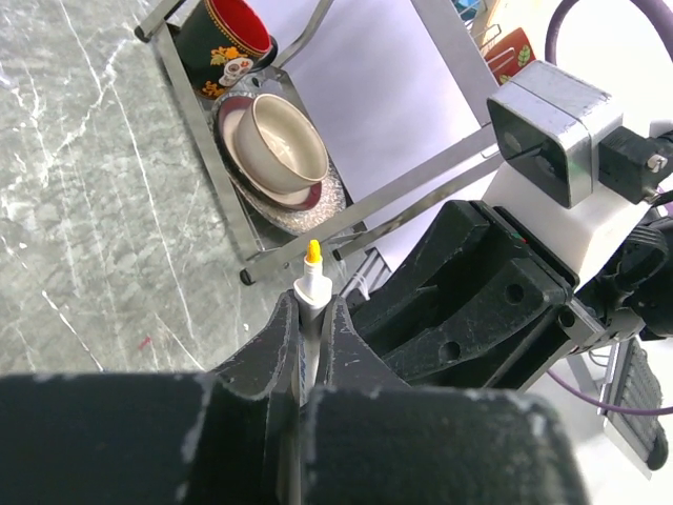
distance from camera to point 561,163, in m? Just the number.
0.138

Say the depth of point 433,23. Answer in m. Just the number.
0.404

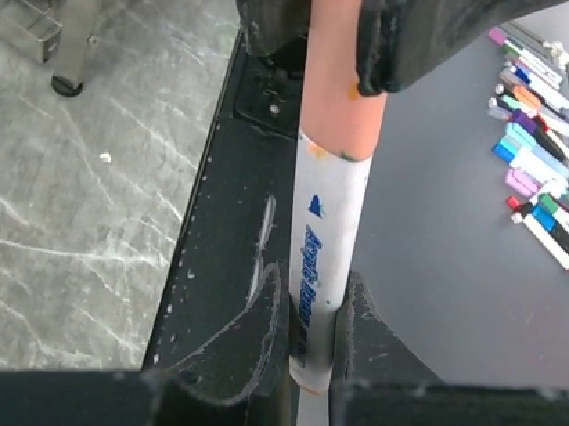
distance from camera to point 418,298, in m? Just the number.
0.526

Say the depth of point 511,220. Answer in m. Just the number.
0.642

